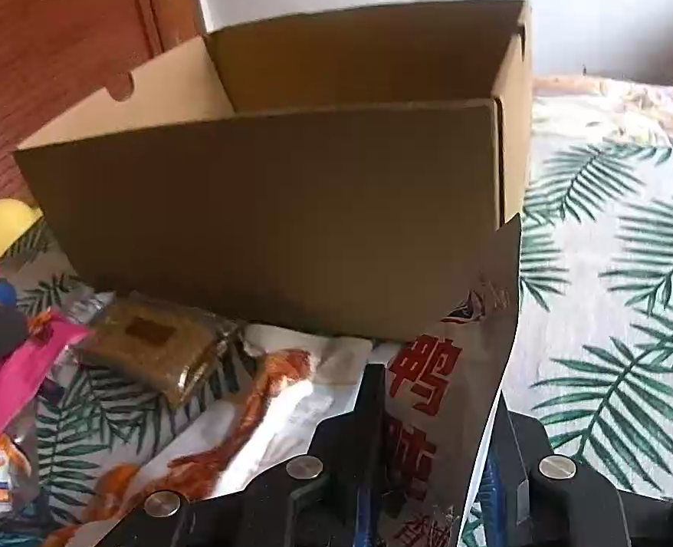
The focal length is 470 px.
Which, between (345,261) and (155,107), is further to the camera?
(155,107)

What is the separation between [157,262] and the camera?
25.7 cm

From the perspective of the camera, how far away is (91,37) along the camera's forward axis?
962 millimetres

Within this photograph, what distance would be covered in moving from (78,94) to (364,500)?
46.93 inches

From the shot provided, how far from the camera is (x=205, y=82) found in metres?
0.415

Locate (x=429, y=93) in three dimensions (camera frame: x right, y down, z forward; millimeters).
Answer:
(73, -147, 363)

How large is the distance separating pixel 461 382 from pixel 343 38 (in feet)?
1.152

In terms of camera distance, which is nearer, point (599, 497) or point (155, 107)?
point (599, 497)

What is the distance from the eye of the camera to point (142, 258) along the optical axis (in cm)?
26.0

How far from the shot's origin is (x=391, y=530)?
85mm

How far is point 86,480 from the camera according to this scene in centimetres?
20.1

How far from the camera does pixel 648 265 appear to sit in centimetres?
22.5

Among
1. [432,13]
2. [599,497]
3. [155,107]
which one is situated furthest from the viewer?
[155,107]

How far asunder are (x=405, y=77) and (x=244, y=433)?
0.989ft

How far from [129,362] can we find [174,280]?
0.054 m

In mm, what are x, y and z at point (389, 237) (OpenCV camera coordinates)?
(21, -14, 182)

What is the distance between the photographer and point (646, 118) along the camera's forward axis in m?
0.885
